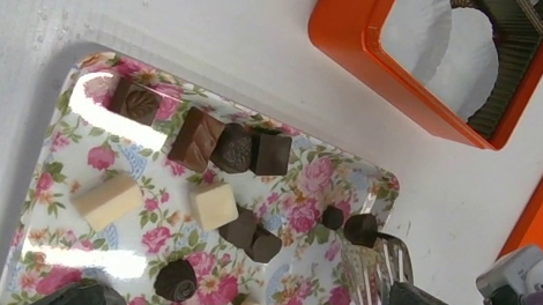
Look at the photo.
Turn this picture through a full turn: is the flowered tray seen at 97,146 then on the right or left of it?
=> left
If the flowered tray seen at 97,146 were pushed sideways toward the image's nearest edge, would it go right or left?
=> left
